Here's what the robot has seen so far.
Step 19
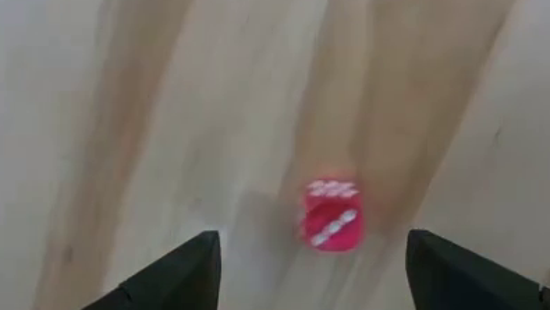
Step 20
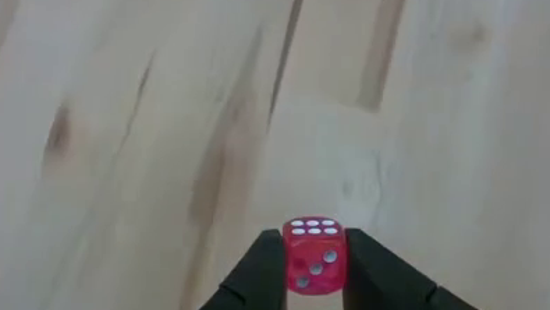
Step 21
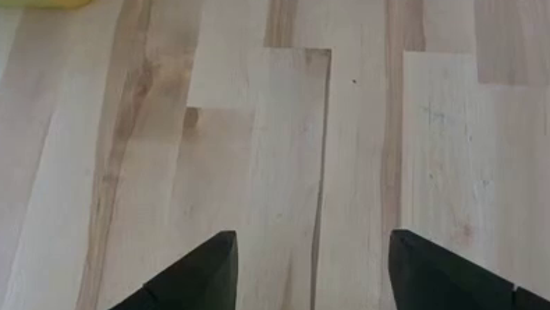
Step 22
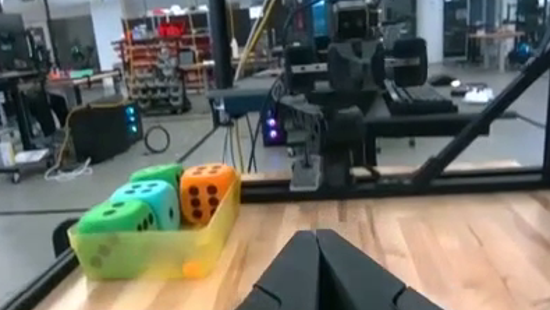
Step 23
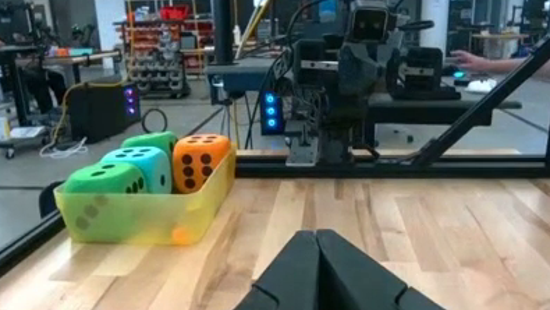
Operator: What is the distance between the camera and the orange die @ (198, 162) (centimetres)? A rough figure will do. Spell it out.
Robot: seventy centimetres
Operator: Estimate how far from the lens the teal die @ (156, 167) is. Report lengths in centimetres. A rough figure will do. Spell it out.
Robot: sixty-four centimetres
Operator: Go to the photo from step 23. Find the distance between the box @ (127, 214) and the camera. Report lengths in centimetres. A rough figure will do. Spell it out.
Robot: fifty-three centimetres
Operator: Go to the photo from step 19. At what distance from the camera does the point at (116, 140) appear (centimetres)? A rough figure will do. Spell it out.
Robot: eleven centimetres
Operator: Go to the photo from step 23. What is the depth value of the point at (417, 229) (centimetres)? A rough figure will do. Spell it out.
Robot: fifty-six centimetres
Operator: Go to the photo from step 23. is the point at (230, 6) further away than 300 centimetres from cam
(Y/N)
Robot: N
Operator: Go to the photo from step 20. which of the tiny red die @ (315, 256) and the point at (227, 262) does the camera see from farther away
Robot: the point at (227, 262)
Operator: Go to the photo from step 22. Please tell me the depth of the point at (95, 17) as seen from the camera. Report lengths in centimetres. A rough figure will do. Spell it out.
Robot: five hundred thirty-six centimetres
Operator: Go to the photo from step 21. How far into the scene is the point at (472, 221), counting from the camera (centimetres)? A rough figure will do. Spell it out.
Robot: twenty-four centimetres
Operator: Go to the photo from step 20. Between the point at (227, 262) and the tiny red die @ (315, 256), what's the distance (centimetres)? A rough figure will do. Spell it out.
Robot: nine centimetres
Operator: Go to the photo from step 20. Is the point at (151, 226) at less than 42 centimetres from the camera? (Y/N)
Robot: Y
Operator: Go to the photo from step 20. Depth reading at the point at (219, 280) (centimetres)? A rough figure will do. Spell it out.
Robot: eighteen centimetres
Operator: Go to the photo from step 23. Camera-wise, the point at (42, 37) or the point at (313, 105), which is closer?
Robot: the point at (313, 105)
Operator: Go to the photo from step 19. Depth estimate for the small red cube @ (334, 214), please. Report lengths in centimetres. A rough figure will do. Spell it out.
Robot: eleven centimetres
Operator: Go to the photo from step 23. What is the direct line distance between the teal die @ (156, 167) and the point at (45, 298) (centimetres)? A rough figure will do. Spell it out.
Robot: twenty-four centimetres
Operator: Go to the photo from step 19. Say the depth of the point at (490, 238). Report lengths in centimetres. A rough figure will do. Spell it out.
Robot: twelve centimetres
